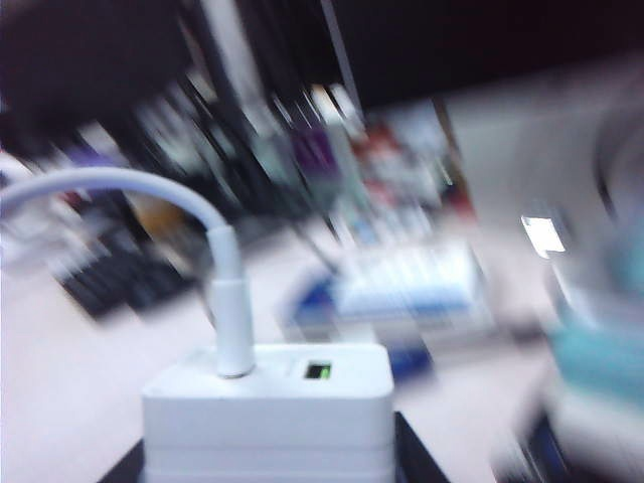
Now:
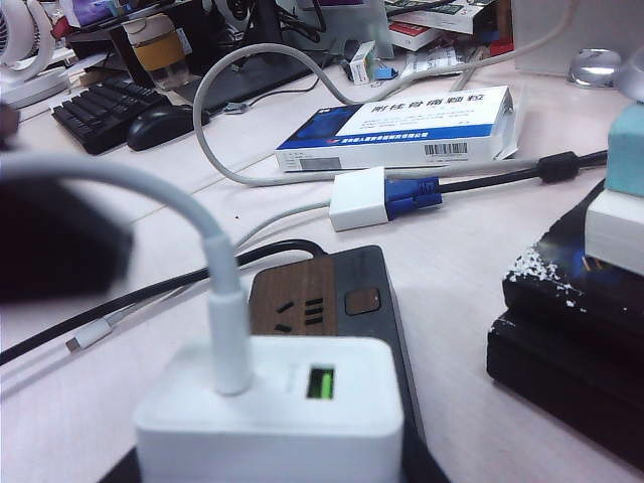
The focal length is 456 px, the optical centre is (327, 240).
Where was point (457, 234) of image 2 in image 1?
[451, 404]
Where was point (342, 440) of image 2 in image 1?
moved
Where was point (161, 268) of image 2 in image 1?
hidden
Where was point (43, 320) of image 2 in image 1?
out of view
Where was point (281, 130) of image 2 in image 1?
[280, 294]
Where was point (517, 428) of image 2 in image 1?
out of view
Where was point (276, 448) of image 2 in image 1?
moved
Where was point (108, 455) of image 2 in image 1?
out of view
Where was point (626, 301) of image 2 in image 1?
out of view
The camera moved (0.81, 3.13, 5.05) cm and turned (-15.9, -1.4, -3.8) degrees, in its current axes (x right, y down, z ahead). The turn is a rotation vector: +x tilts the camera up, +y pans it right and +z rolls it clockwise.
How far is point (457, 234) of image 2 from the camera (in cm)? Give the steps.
In image 1: (451, 404)
Lens distortion: small
Without the rotation = (451, 404) rotated by (15.9, 1.4, 3.8) degrees = (449, 279)
Disparity in y = 279 − 234 = 45 px
Pixels from centre = 279 − 240 = 39 px
Depth = (focal length × move down − pixels from centre × move ahead) / disparity = (456 × 3.13 − 39 × 5.05) / 45 = (1427.28 − 196.95) / 45 = 1230.33 / 45 = 27.3 cm
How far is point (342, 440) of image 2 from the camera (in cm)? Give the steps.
In image 1: it moved, so can't triangulate
Depth by eye ≈ 7.0 cm
